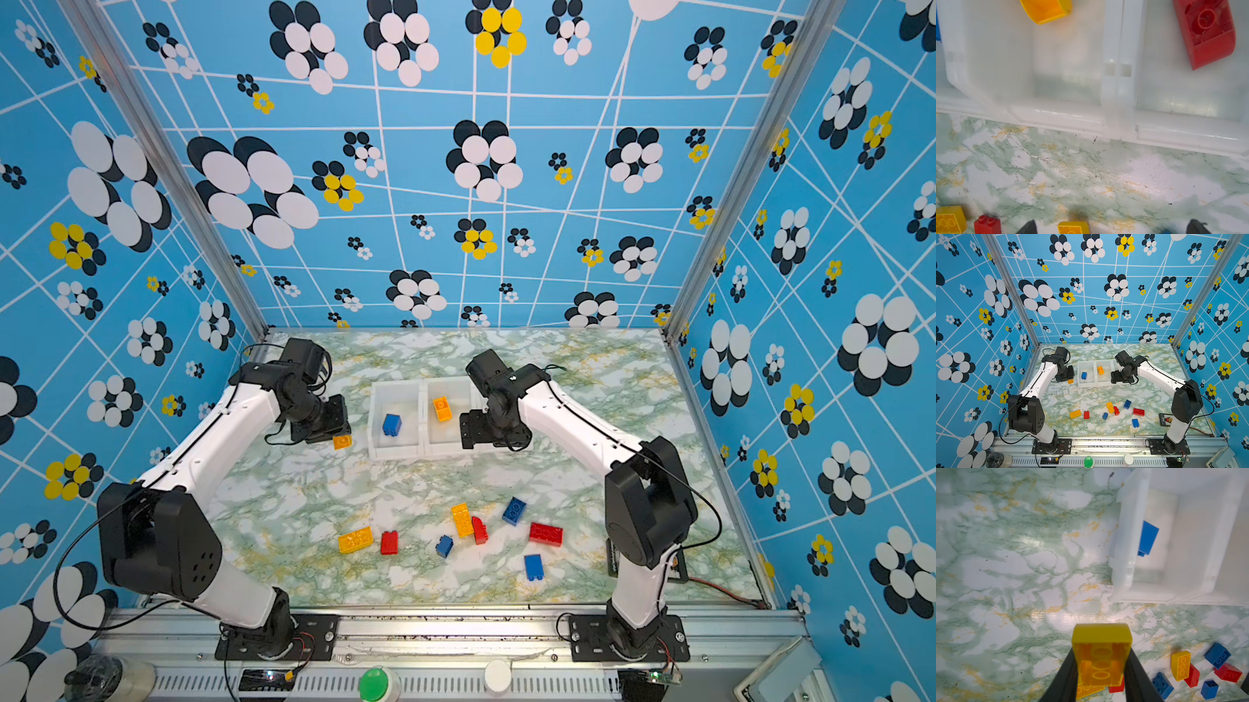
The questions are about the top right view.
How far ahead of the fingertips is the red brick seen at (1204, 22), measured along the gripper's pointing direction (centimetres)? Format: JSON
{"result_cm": 9.7}

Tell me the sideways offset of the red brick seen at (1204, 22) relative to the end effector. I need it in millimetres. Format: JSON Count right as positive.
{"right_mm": 75}

